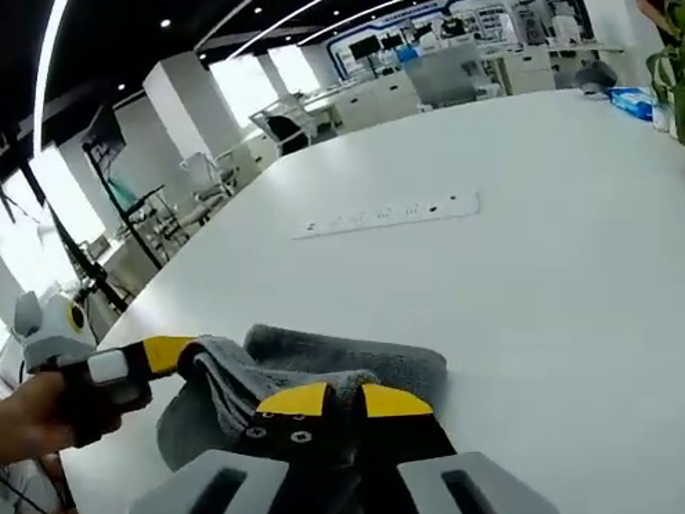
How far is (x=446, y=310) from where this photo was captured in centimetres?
23.8

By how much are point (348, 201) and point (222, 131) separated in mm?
4853

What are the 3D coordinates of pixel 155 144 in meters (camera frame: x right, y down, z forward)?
(-3.219, -1.950, 4.006)

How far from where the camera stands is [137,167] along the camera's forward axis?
3761 mm

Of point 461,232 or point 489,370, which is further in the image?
point 461,232

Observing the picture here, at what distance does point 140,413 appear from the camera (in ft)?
0.901

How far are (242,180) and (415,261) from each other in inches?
167.37

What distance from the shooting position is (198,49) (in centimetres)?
406.7

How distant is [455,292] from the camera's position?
0.249 metres

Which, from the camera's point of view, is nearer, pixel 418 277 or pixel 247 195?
pixel 418 277

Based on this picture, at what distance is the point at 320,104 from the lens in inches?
121.88

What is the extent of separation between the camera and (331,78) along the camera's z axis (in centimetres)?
586.6

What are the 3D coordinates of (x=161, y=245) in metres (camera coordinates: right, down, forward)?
(-1.547, -0.098, 2.145)

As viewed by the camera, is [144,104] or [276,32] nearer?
[144,104]

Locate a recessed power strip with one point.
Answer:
[392, 216]

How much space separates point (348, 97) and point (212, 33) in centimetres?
369.7

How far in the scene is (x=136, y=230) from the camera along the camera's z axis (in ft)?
5.573

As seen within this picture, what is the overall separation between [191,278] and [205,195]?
3080mm
